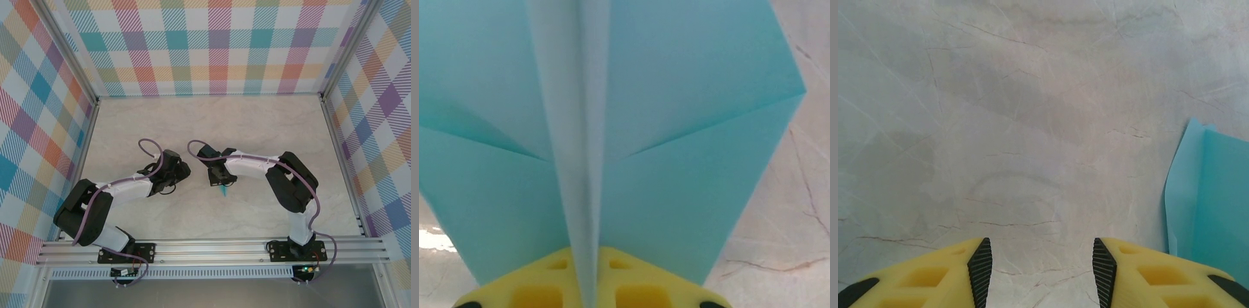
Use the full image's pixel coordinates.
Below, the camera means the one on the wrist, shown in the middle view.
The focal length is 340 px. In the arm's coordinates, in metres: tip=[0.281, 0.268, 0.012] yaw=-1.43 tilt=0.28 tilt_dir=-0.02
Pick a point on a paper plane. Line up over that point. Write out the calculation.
Paper plane: at (683, 101)
Spot straight below the gripper: (589, 260)
Gap right in the image ≈ 0.023 m
Gap up in the image ≈ 0.044 m
Image right, in the arm's axes = (cos(yaw), sin(yaw)) = (cos(-1.43), sin(-1.43)) = (0.140, -0.990)
Image up, in the arm's axes = (-sin(yaw), cos(yaw)) = (0.990, 0.140)
Move = gap right * image right + gap up * image up = 0.023 * (0.140, -0.990) + 0.044 * (0.990, 0.140) = (0.047, -0.017) m
Goal = tip + move = (0.281, 0.268) + (0.047, -0.017) = (0.328, 0.251) m
Distance to move = sqrt(0.047^2 + (-0.017)^2) = 0.050 m
Already lined up (within 0.02 m)? 0.050 >= 0.02, so no
